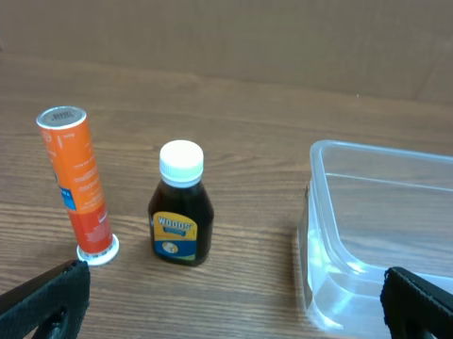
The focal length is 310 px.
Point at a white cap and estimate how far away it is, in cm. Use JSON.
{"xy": [182, 156], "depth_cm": 20.5}
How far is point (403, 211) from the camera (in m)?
0.284
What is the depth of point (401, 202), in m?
0.275
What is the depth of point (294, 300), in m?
0.254
